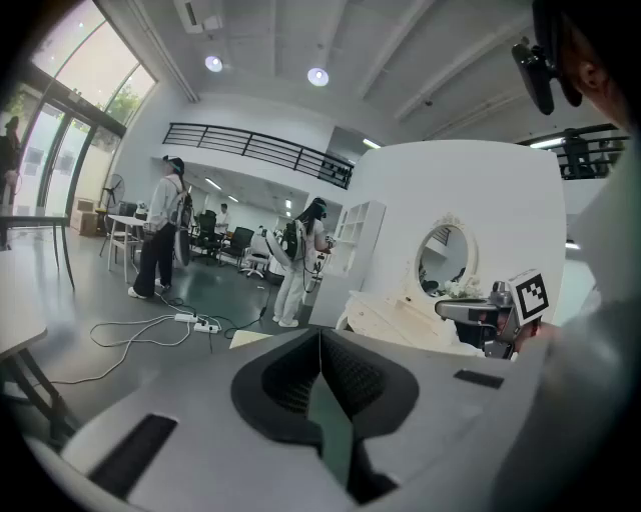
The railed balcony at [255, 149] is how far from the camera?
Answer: 3.39 metres
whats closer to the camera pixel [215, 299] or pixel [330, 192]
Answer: pixel [215, 299]
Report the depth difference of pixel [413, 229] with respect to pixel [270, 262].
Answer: -1.76 metres
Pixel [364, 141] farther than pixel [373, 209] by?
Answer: 2.14 metres
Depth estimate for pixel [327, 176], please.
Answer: 4.03 metres
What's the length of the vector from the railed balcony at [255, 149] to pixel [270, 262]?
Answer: 3.09 metres
